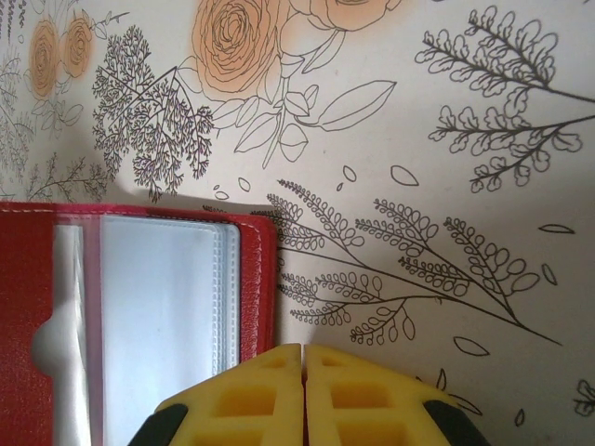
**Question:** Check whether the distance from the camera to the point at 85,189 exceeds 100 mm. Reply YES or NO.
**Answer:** YES

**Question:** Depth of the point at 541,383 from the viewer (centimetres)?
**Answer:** Somewhere near 6.4 cm.

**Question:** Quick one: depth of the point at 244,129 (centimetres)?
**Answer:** Close to 10.5 cm.

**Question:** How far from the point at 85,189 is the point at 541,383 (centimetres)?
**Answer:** ~18.2 cm

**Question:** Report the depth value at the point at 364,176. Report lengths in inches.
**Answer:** I'd estimate 3.3 in.

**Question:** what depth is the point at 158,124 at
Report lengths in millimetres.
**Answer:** It's roughly 131 mm from the lens.

